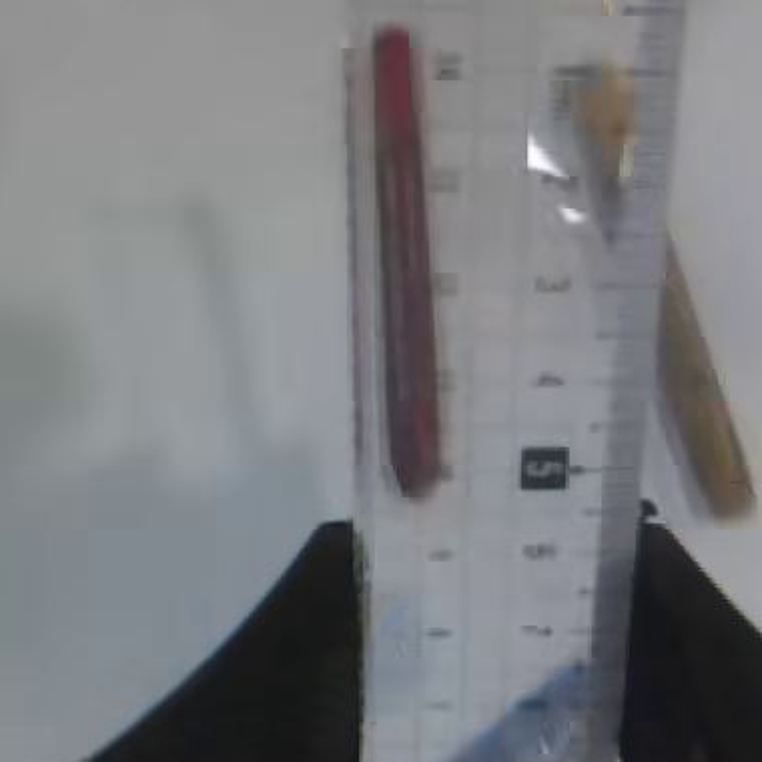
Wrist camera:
[request] what's the side-to-side gap from the fingers to the red glue stick at [404, 289]
[reply] 0.4 inches left.
[request] What is the two-direction offset between the gripper axis and the ruler at [514, 289]?
[reply] 0.1 inches right, 1.6 inches up.
